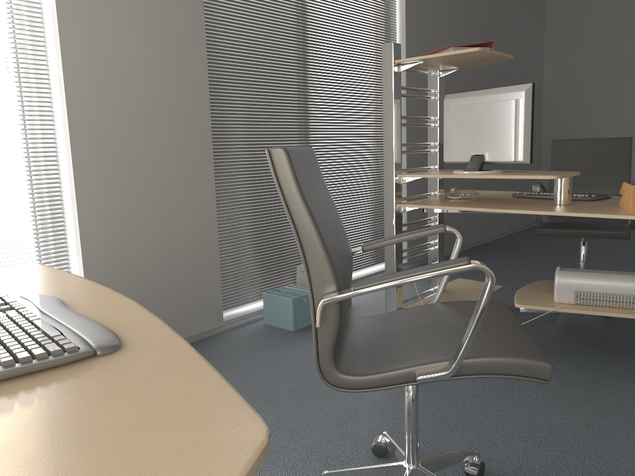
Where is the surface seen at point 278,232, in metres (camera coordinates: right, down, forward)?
(-0.26, -0.04, 3.62)

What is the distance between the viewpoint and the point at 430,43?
471 cm

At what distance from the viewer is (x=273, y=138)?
3512mm

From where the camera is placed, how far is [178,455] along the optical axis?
0.57 m

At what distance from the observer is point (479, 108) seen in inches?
109

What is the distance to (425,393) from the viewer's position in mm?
2325

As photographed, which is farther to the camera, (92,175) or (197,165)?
(197,165)

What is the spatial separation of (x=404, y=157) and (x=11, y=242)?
3.09 metres

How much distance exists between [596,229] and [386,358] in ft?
7.38

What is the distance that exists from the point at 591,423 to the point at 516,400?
292 mm

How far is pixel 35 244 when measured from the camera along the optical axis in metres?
2.58

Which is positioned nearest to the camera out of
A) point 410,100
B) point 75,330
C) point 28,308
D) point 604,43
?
point 75,330

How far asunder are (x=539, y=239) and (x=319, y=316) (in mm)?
5186

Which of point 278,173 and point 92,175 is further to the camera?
point 92,175

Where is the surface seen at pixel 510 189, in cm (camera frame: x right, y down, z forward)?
(219, -55, 624)

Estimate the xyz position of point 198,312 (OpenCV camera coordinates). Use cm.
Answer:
(-67, 42, 309)

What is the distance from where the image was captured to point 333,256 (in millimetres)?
1343

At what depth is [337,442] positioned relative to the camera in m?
1.96

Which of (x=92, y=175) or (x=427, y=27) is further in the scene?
(x=427, y=27)

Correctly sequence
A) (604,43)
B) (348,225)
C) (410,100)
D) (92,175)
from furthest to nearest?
1. (604,43)
2. (410,100)
3. (348,225)
4. (92,175)

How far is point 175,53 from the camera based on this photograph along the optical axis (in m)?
2.85

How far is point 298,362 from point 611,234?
6.19 ft

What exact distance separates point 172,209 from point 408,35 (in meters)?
2.62
